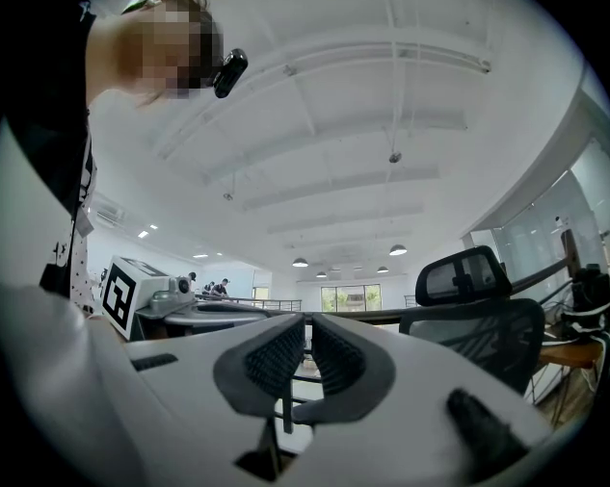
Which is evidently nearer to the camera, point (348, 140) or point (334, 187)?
point (348, 140)

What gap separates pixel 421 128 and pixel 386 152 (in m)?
0.87

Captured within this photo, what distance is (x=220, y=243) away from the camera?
12.388 ft

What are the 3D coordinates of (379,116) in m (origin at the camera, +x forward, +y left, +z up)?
(1.741, -1.208, 2.092)

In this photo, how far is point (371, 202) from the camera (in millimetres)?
3936

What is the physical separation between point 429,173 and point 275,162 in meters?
3.67

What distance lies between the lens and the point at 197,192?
3.05 meters

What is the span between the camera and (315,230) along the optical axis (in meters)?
5.24

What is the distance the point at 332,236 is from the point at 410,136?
13.885 ft

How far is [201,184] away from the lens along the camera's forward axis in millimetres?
3070

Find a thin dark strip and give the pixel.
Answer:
(285, 401)

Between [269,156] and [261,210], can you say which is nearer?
[269,156]

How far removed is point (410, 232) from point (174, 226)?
7387mm

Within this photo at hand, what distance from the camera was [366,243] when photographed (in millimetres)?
5518

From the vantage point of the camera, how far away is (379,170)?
291.6 cm

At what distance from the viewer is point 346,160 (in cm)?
273.8

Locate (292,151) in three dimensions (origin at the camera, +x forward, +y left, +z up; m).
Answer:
(2.388, 0.239, 1.696)
